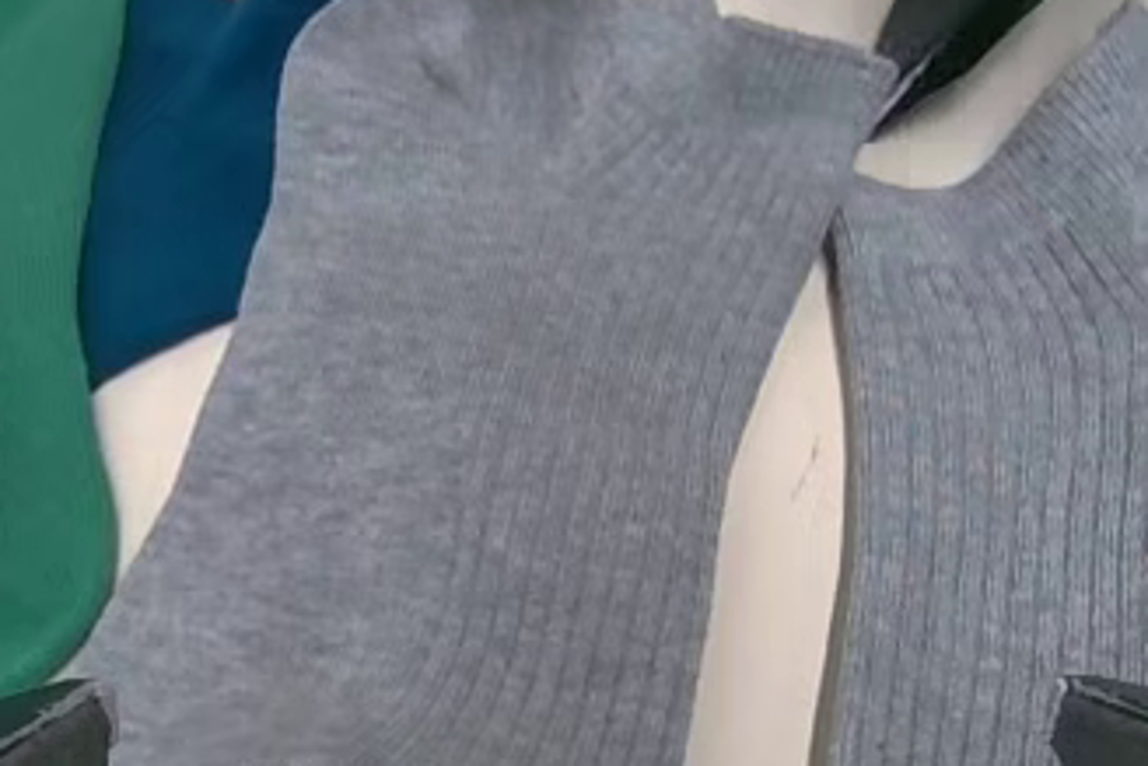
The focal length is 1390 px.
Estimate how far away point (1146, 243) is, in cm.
20.8
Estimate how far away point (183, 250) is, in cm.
23.1
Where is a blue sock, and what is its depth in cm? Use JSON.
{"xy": [187, 162], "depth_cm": 24.3}
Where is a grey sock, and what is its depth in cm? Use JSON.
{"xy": [397, 645], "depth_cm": 18.5}
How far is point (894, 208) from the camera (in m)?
0.22
